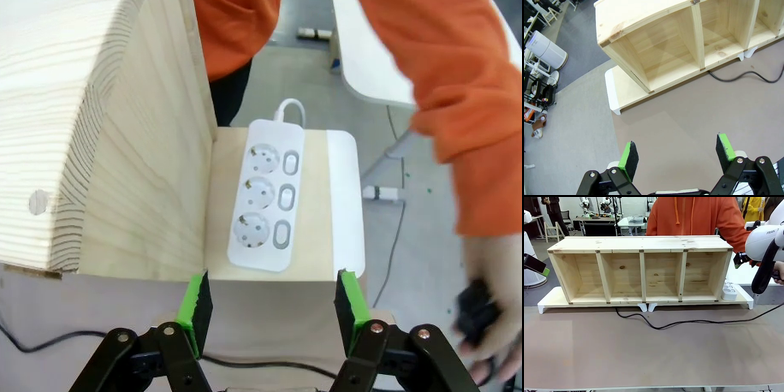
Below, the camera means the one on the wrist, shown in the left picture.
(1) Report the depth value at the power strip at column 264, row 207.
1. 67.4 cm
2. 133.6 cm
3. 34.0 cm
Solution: 3.
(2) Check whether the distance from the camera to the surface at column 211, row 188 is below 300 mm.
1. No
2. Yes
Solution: 1.
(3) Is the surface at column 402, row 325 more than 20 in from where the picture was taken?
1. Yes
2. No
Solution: 1.
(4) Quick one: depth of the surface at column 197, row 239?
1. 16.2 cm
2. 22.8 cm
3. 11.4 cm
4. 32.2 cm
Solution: 4.
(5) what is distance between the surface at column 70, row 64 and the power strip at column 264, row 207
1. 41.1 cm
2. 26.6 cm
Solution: 2.
